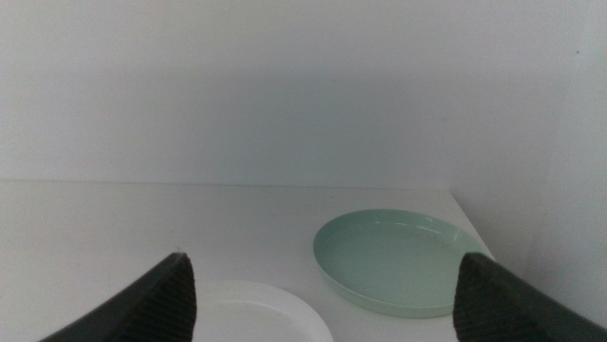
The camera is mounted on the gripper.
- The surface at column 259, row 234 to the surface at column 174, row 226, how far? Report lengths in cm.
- 10.7 cm
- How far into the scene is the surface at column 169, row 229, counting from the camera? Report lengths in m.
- 0.532 m
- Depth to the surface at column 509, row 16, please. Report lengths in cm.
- 56.5 cm
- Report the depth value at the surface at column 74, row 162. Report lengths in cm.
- 64.8 cm
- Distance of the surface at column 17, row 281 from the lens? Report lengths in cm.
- 42.4 cm
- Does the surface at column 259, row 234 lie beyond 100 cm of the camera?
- nope
